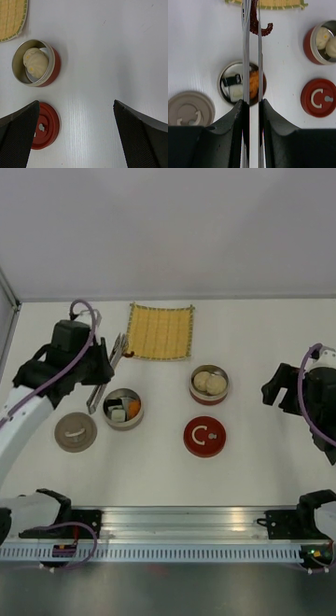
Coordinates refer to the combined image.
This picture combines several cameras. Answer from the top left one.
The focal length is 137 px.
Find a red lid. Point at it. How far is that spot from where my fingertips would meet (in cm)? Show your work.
Where the fingertips would meet: at (75, 103), depth ~ 14.9 cm
Red lid: at (48, 126), depth ~ 32.9 cm
Ahead = object depth - fingertip depth = 32.9 - 14.9 = 18.0 cm
Right of the fingertips ~ -6.8 cm
Down from the fingertips ~ 8.0 cm
Total distance = sqrt(ahead**2 + right**2 + down**2) = sqrt(18.0**2 + (-6.8)**2 + 8.0**2) = 20.8 cm
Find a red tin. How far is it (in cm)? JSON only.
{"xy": [55, 66], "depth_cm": 32.0}
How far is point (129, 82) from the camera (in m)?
0.293
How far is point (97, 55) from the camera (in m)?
0.323
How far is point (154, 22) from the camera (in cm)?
28.9
